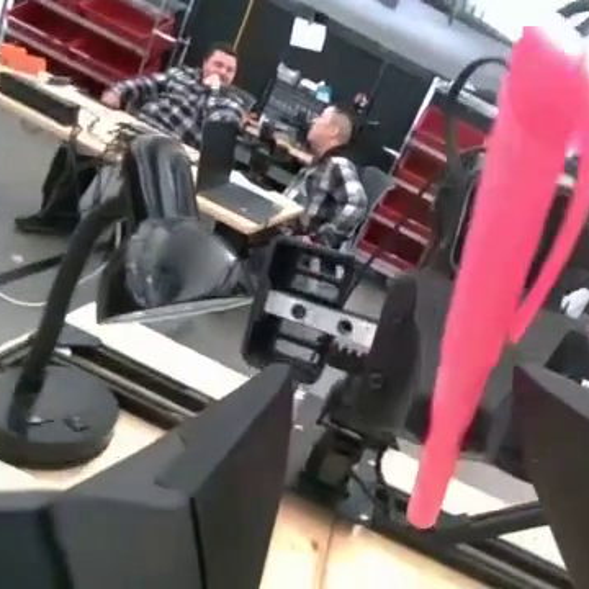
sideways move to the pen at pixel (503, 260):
Right by 1.4 cm
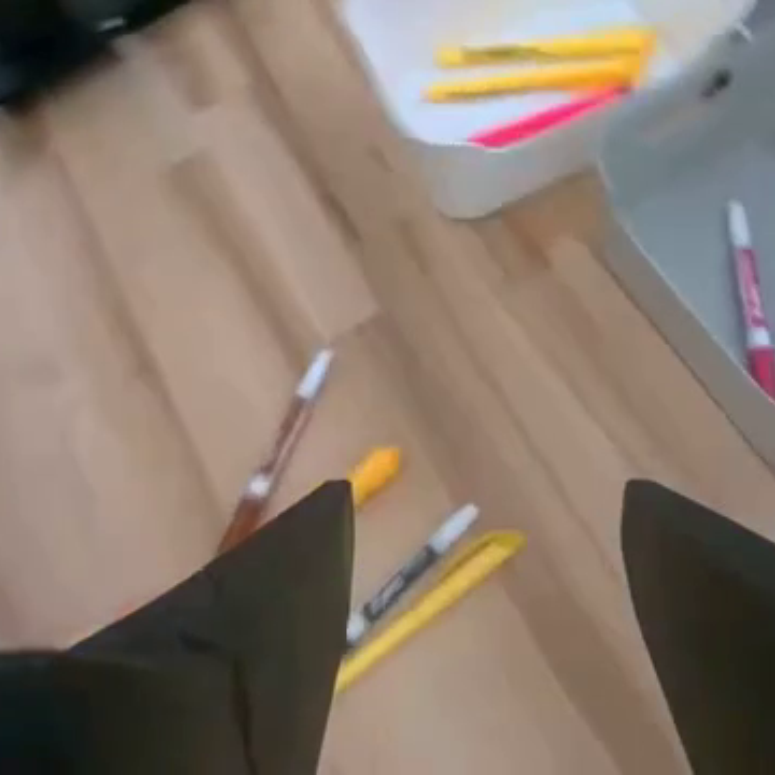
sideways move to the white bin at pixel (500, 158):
Right by 2.7 cm
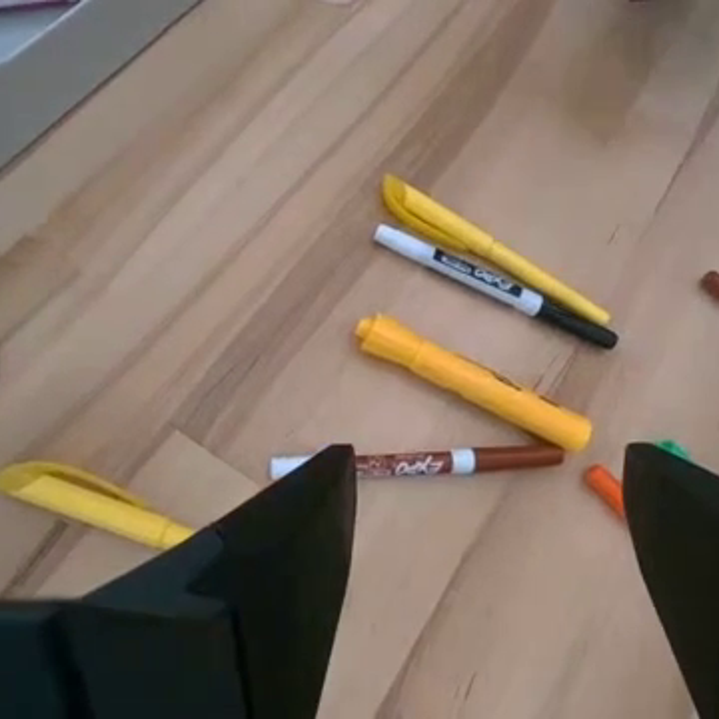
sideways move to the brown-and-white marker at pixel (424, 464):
Left by 1.6 cm
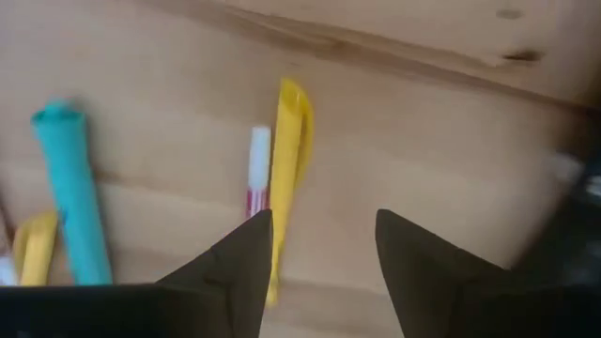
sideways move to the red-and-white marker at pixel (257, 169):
Left by 3.0 cm
